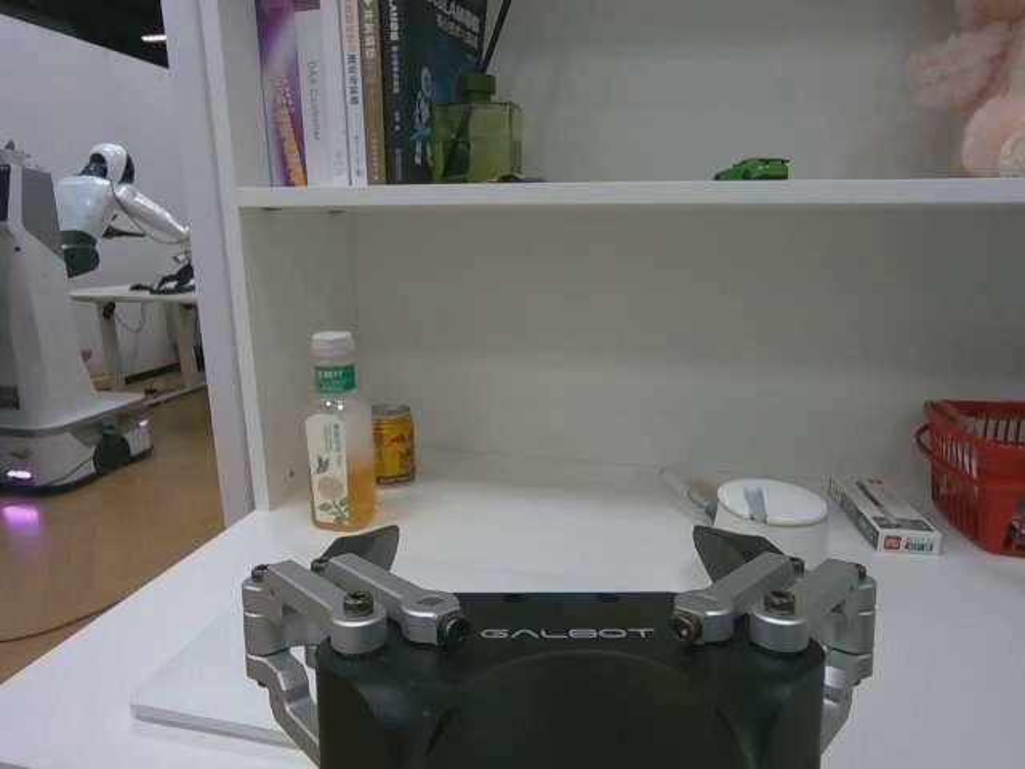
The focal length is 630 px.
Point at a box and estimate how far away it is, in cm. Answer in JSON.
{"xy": [888, 521], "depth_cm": 62.7}
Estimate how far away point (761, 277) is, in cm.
75.0
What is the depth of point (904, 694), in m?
0.426
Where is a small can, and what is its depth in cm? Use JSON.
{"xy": [393, 417], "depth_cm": 74.8}
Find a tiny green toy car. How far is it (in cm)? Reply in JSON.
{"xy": [756, 169], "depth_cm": 56.1}
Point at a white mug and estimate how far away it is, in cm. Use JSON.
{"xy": [777, 511], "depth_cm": 48.3}
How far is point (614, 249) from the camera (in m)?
0.780
